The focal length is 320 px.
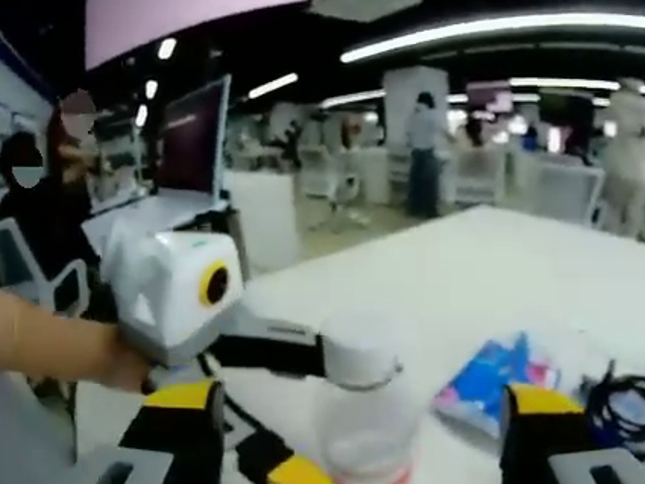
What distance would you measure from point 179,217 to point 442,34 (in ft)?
14.59

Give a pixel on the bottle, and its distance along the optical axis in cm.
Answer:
(366, 405), 12.7 cm

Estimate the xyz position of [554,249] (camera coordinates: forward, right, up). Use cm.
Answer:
(60.1, 53.1, -1.7)

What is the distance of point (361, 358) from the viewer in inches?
4.77

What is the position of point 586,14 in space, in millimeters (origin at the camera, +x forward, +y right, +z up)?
(1906, 2773, 2551)

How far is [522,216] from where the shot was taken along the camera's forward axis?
86.6cm

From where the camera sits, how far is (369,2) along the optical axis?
261.3cm

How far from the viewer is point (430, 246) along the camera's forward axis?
690 mm

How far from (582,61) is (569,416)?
5864 mm

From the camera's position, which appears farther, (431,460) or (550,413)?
(431,460)

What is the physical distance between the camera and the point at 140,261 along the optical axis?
0.466 feet

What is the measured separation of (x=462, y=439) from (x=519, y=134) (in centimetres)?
402.1

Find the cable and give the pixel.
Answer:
(632, 405)

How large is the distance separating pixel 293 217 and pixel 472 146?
1717 millimetres

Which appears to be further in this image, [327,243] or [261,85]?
[261,85]

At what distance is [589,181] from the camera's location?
1.13m

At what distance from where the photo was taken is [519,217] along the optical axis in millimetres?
845

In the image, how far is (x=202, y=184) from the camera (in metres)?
0.58

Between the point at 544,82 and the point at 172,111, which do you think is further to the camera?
the point at 544,82
